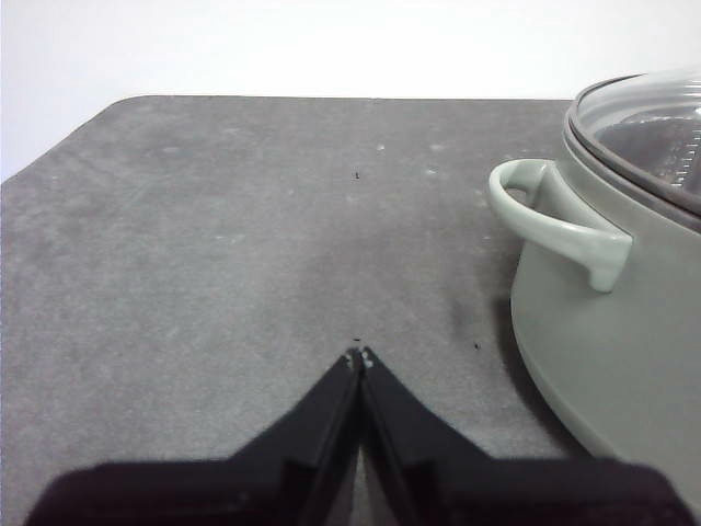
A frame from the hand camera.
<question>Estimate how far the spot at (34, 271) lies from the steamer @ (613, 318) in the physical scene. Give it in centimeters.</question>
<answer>~37.8 cm</answer>
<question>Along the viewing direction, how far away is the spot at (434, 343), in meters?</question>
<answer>~0.308 m</answer>
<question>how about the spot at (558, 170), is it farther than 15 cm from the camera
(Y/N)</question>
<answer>Y</answer>
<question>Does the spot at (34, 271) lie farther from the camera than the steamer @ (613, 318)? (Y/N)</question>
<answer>Y</answer>
